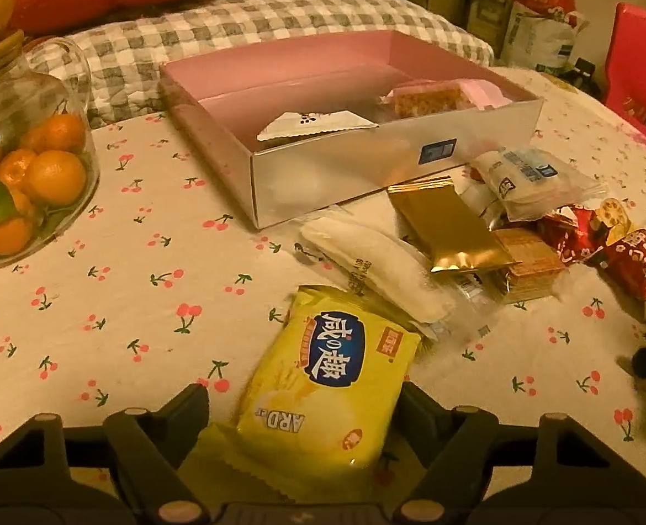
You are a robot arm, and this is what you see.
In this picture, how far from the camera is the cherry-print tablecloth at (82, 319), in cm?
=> 17.7 cm
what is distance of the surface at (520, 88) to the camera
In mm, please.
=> 294 mm
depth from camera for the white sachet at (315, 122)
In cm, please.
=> 22.3 cm
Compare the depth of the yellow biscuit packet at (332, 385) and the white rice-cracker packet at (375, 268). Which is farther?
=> the white rice-cracker packet
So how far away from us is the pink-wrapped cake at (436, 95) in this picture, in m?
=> 0.272 m
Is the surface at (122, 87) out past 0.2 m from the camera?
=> yep
